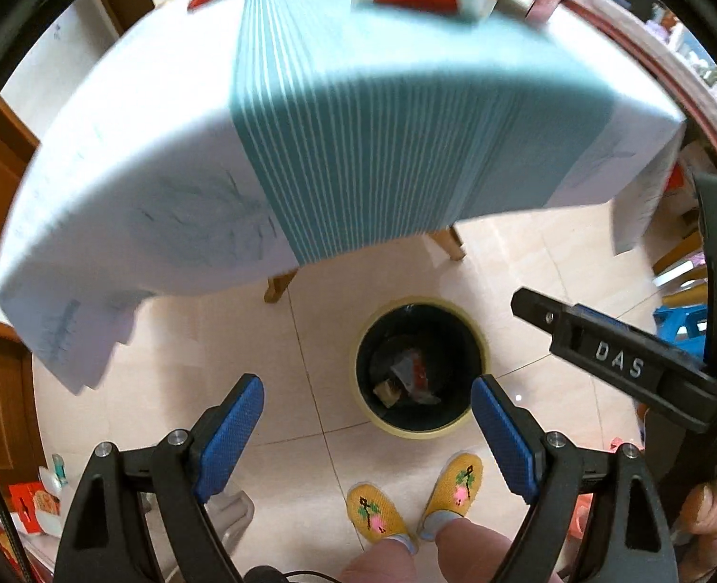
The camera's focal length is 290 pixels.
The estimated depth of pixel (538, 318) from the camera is 13.9 cm.
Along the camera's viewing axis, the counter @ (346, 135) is 11.6 cm out.
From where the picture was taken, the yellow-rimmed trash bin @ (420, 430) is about 44.1 cm away.
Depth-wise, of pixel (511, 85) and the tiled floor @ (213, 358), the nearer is pixel (511, 85).
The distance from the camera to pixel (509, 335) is 69.6 cm.
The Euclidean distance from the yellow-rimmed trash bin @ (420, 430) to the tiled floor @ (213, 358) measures 57.1 cm.
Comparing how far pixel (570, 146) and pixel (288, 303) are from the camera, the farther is pixel (288, 303).
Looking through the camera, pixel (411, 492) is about 59.6 cm away.
